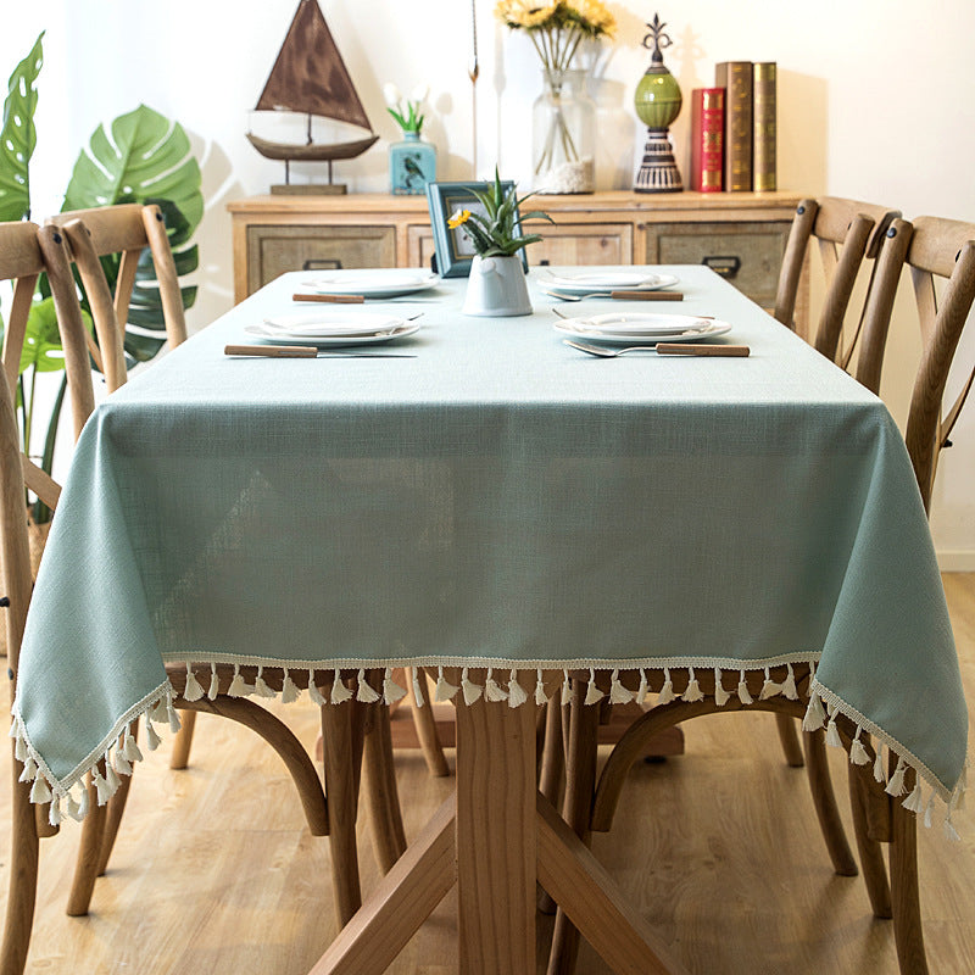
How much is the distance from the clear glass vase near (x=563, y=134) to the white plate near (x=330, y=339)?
1.77 meters
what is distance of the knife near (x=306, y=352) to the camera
2.17 meters
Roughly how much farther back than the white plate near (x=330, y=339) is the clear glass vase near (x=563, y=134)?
1.65 meters
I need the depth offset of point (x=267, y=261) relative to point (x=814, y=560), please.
1.81 meters
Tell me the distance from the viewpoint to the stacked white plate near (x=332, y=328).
2.24 meters
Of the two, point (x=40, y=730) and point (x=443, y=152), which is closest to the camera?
point (x=40, y=730)
